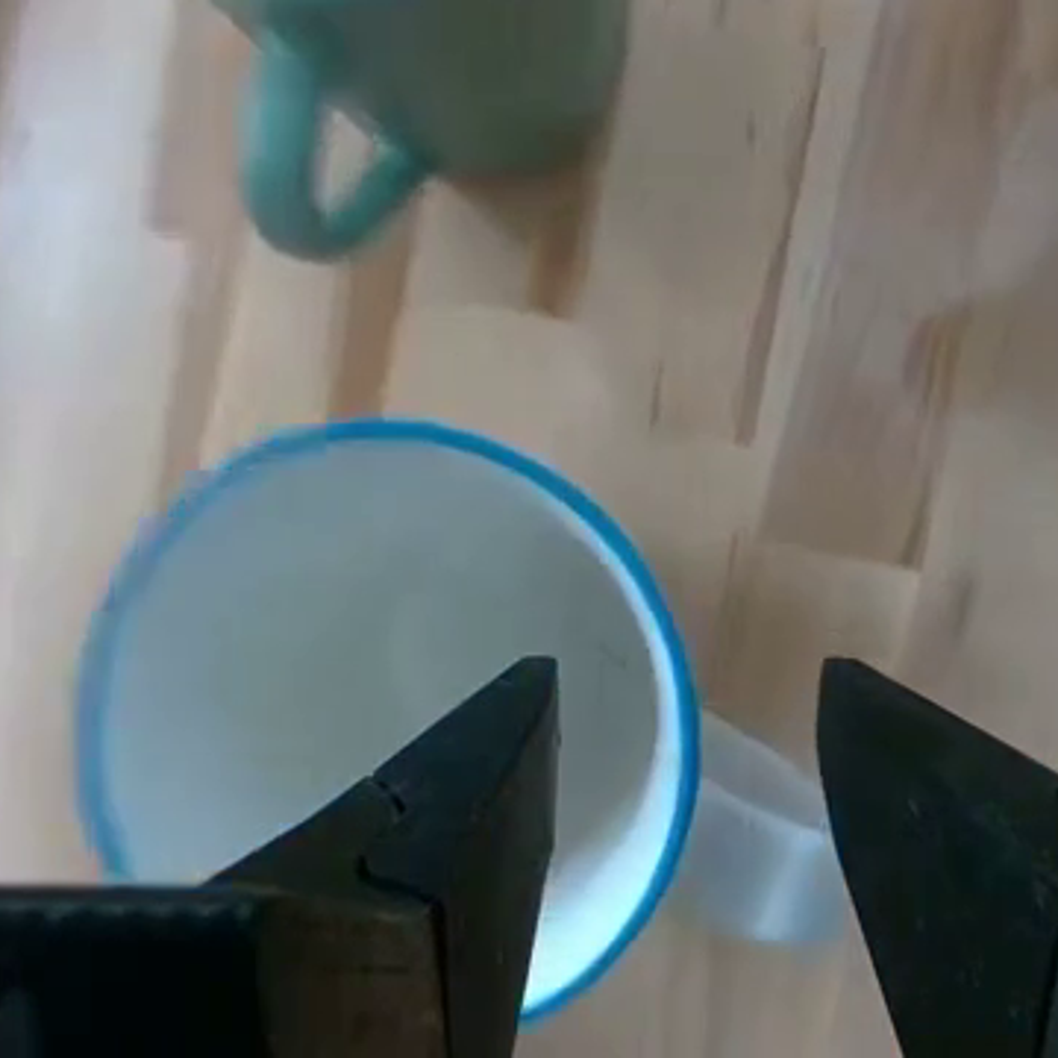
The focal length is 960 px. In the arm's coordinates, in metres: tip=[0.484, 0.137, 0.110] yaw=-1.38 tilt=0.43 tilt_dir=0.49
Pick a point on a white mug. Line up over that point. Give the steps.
White mug: pixel (383, 556)
Going straight down, the gripper lands at: (727, 648)
Error right in the picture ≈ -0.048 m
Error up in the picture ≈ 0.019 m
Picture right, in the arm's axes = (cos(yaw), sin(yaw)) = (cos(-1.38), sin(-1.38)) = (0.190, -0.982)
Picture up, in the arm's axes = (-sin(yaw), cos(yaw)) = (0.982, 0.190)
Move = error right × picture right + error up × picture up = -0.048 × (0.190, -0.982) + 0.019 × (0.982, 0.190) = (0.010, 0.051) m
New position = tip + move = (0.484, 0.137) + (0.010, 0.051) = (0.494, 0.188) m
Distance to move = √(0.010² + 0.051²) = 0.052 m
Already lined up (within 0.02 m)? 0.052 ≥ 0.02, so no
